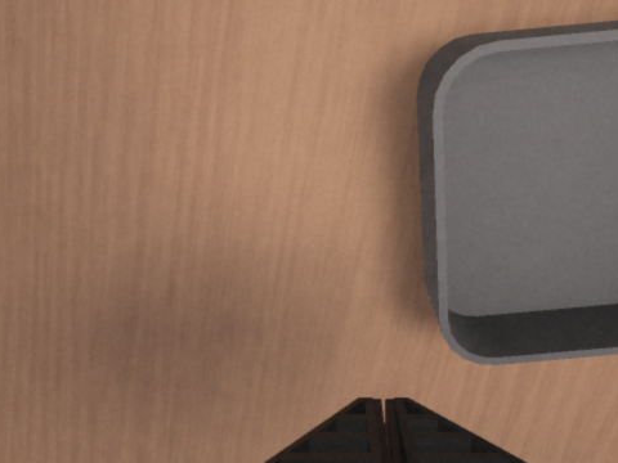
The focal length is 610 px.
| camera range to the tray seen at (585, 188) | 0.205 m. |
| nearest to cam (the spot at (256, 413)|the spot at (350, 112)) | The spot at (350, 112). |
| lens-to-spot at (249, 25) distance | 0.191 m. |
